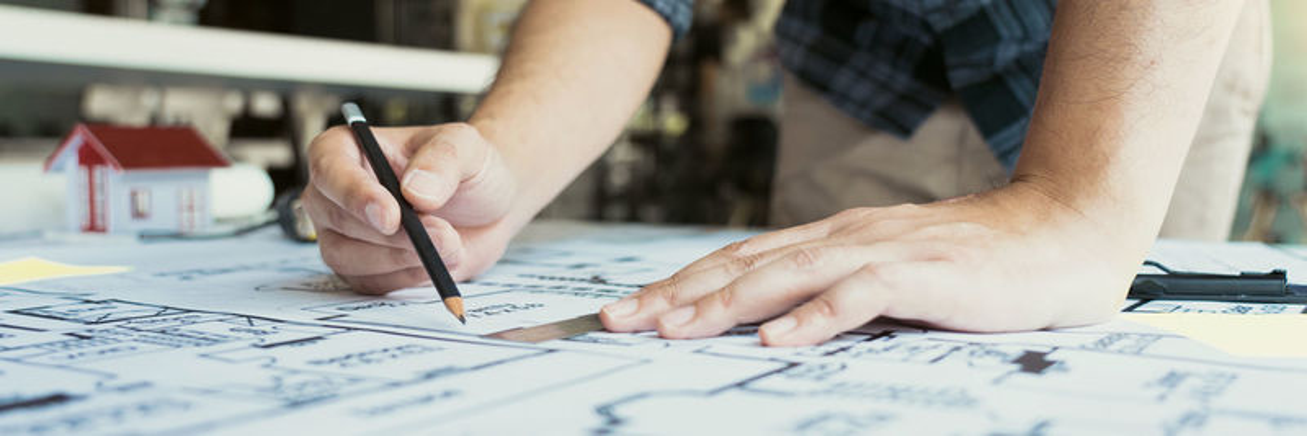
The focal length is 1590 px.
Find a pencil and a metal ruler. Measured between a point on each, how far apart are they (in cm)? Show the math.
Pencil: pixel (405, 213), depth ≈ 76.2 cm
Metal ruler: pixel (551, 330), depth ≈ 69.6 cm
Difference in the image plane ≈ 9.0 cm
Depth difference = 76.2 - 69.6 = 6.6 cm
Total distance = √(difference in the image plane² + depth difference²) = √(9.0² + 6.6²) = 11.2 cm
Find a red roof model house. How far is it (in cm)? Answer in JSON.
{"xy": [136, 178], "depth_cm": 117.5}
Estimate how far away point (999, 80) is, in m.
1.278
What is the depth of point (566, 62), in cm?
103.2
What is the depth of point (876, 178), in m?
1.464
